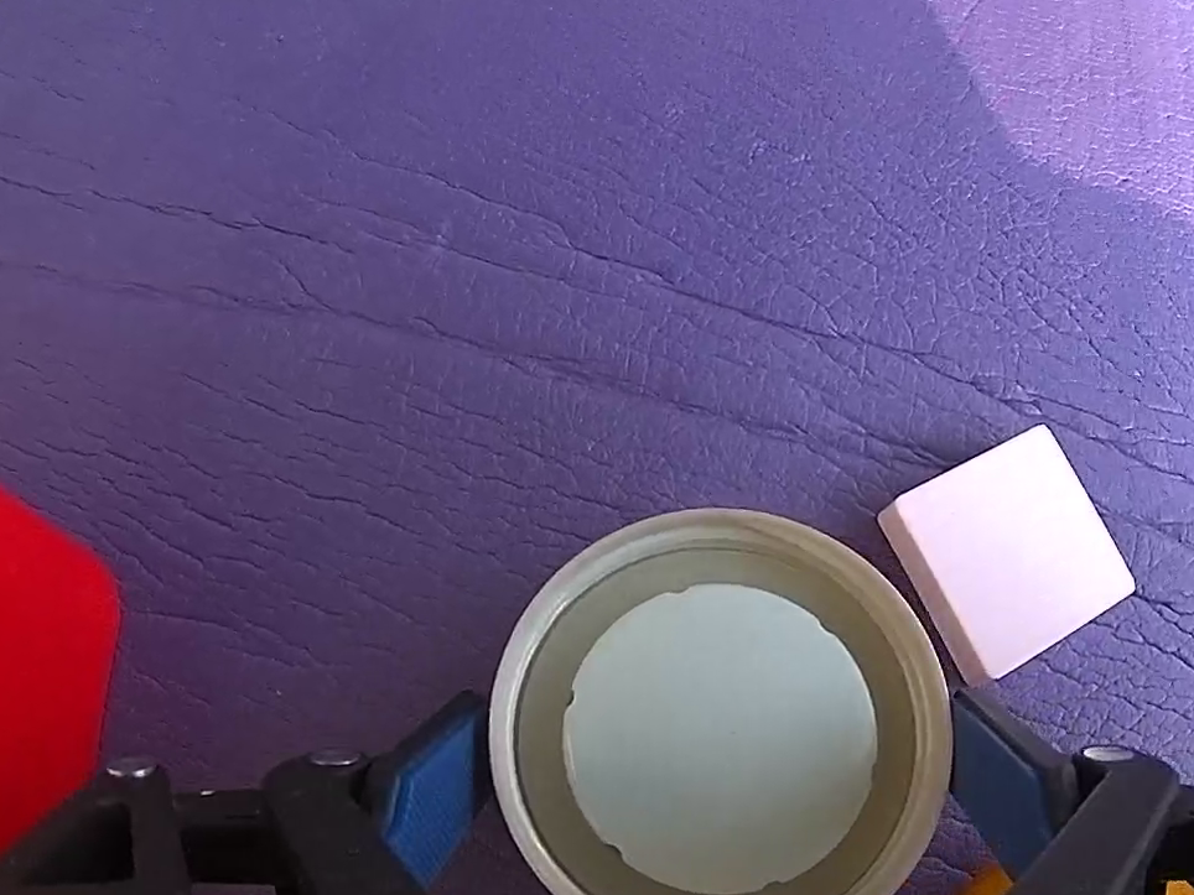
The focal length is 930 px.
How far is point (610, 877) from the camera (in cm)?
12.6
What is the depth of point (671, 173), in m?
0.220
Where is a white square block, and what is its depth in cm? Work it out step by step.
Location: (1010, 557)
Edge pixels: (961, 466), (1056, 642)
Span in pixels = √((1056 - 961)² + (642 - 466)²) = 200 px
True span ≈ 4.1 cm
Distance = focal length × true span / span in pixels = 930 × 4.1 / 200 = 19.1 cm
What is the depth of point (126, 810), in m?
0.078
